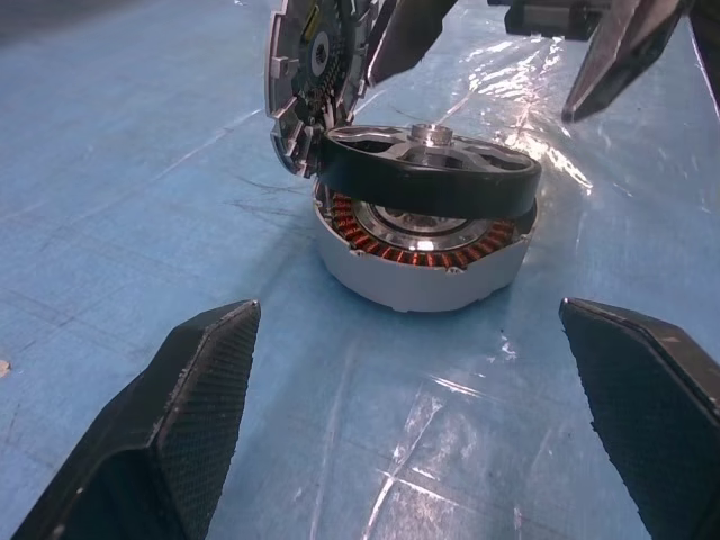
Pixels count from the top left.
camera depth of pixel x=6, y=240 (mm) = 210
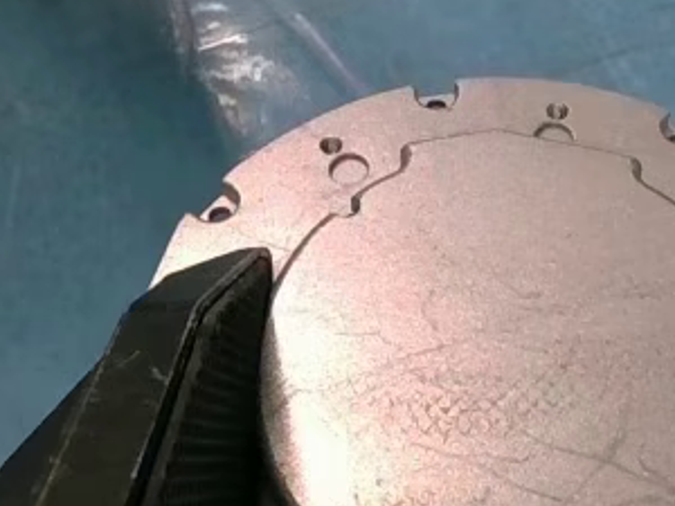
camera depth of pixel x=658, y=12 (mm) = 174
